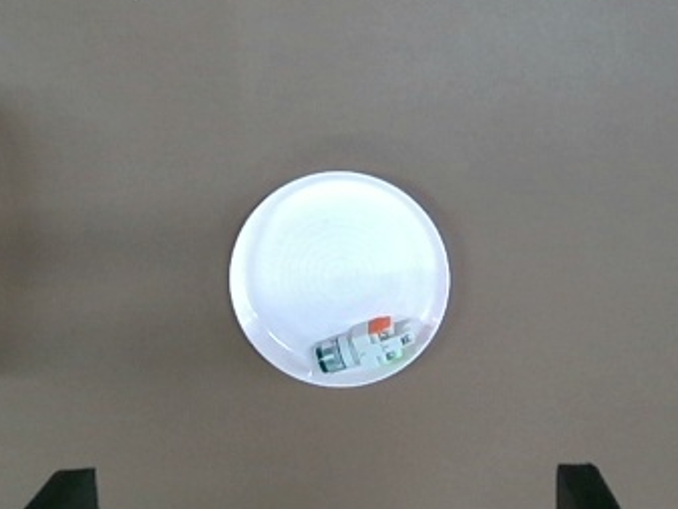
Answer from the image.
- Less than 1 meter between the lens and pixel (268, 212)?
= yes
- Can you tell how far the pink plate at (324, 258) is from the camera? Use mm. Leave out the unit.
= 670
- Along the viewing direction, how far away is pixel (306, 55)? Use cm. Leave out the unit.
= 64.3
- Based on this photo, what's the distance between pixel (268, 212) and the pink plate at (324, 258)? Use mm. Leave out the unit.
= 62
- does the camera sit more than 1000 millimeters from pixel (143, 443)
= no
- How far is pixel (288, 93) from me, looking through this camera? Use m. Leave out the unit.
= 0.650
